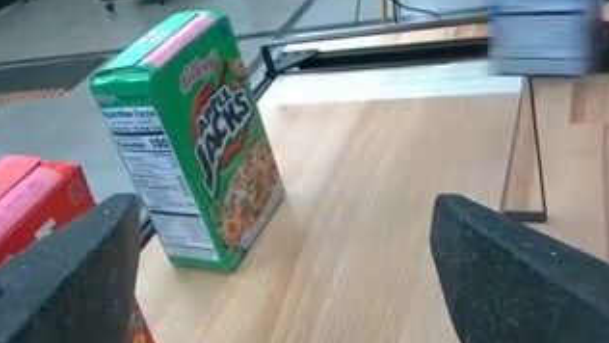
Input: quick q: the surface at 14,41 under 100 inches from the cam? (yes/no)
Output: No.
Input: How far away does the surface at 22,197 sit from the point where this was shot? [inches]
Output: Depth: 8.1 inches.
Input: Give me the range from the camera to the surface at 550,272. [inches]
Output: 3.2 inches from the camera.
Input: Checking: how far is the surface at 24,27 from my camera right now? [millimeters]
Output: About 4651 millimeters.
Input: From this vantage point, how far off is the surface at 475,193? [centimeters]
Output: That's 34.3 centimeters.
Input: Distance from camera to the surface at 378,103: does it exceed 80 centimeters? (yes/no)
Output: No.
